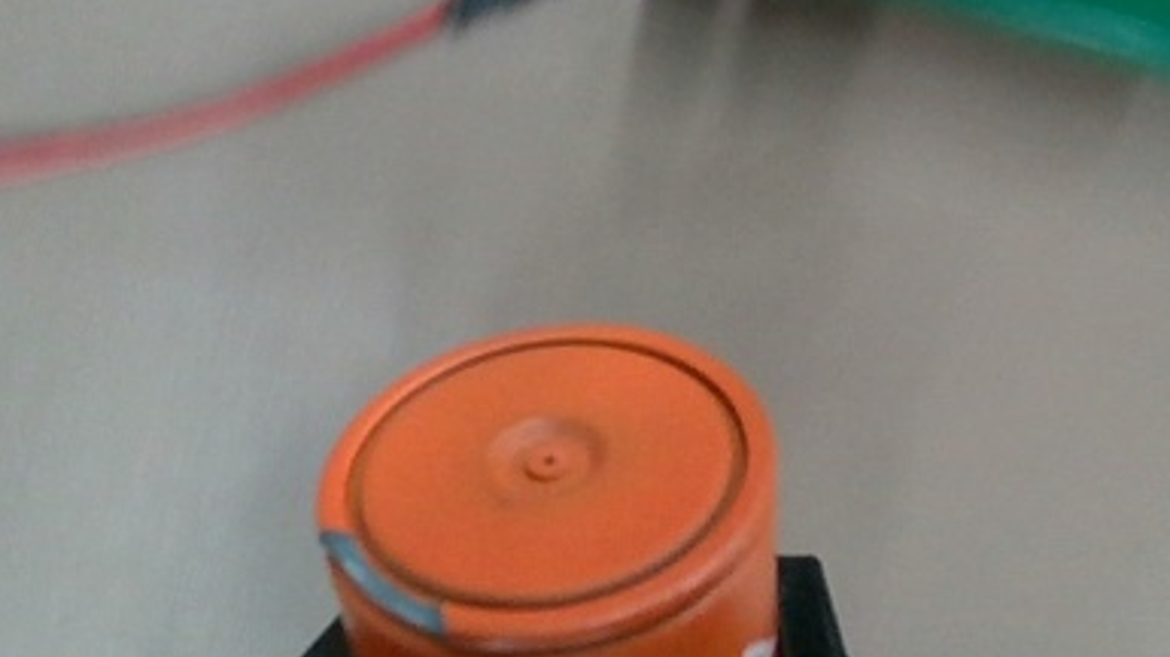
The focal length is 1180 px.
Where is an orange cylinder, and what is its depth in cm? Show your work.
Position in the image: (548, 512)
Edge pixels: (341, 608), (776, 608)
Span in pixels = 776 - 341 = 435 px
Real span: about 4.3 cm
Depth = focal length * real span / span in pixels = 1180 * 4.3 / 435 = 11.7 cm
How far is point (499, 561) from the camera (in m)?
0.109
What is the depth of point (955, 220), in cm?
27.6
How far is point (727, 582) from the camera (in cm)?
10.9
